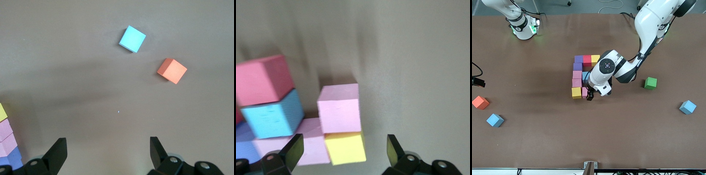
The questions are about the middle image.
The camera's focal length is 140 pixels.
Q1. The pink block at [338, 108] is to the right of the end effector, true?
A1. No.

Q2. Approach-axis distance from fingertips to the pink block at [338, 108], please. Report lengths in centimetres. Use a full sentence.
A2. The approach depth from the fingertips to the pink block at [338, 108] is about 3.7cm.

